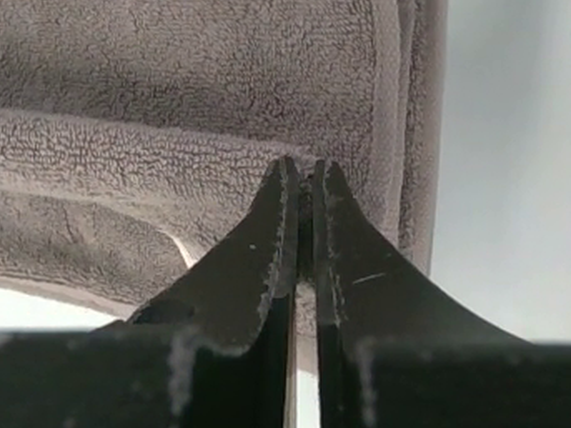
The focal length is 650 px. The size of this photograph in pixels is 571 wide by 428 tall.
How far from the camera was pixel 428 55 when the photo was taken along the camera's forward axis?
0.586 feet

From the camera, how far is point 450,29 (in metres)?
0.193

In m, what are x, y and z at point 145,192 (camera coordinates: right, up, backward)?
(-0.038, 0.006, -0.174)

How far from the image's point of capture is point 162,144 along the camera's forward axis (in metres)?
0.173

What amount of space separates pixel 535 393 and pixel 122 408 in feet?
0.079

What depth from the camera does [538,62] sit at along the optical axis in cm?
18.4

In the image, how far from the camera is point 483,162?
0.639 ft

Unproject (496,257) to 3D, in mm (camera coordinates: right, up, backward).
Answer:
(65, -14, -198)

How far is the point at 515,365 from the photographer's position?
0.038 meters

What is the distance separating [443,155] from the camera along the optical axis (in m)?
0.200

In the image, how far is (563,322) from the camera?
192mm

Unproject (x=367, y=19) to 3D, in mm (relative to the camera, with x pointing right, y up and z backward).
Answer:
(22, 54, -174)

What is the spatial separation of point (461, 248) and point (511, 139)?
3.8 cm

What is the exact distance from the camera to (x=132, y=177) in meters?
0.174
